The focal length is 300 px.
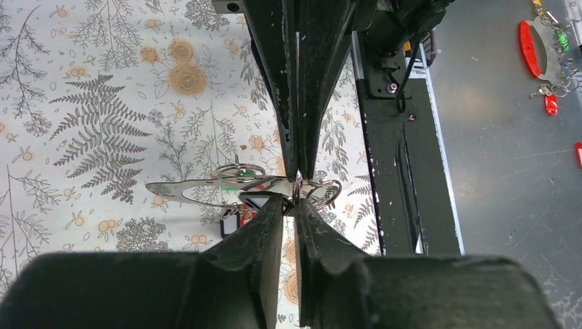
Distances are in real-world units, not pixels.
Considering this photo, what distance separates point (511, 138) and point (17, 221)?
684 millimetres

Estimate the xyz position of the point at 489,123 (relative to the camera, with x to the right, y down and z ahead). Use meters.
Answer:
(0.328, -0.074, 0.485)

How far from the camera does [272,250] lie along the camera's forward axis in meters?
0.100

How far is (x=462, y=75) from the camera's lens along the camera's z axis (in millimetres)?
493

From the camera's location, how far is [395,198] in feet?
1.344

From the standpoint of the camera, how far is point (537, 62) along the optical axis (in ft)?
1.778

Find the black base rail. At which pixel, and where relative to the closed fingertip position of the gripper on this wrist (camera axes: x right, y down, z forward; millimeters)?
(401, 171), offset (159, -13, 272)

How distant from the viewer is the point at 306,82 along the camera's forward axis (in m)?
0.105

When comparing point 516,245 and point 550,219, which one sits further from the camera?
point 550,219

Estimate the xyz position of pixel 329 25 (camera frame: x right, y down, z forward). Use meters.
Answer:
(0.012, -0.047, 0.097)

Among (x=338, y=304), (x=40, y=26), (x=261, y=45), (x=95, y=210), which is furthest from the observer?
(x=40, y=26)

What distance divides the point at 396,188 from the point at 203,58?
1.032 feet

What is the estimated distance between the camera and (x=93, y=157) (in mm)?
325

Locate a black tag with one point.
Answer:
(232, 223)

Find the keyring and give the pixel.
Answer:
(298, 185)

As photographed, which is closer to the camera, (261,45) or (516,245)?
(261,45)

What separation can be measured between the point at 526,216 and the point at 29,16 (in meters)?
0.733

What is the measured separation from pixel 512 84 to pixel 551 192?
0.196 metres

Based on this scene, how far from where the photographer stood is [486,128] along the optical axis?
1.579 ft

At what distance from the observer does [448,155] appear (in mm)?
449
